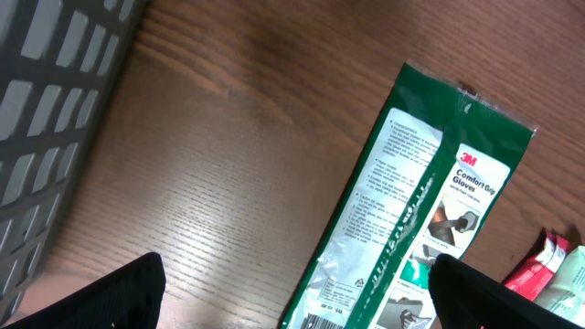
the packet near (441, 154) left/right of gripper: right
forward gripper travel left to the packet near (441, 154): 16.2 cm
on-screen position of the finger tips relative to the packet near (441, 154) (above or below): below
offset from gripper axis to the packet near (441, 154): 12.7 cm right / 3.2 cm down
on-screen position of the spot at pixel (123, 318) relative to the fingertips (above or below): below
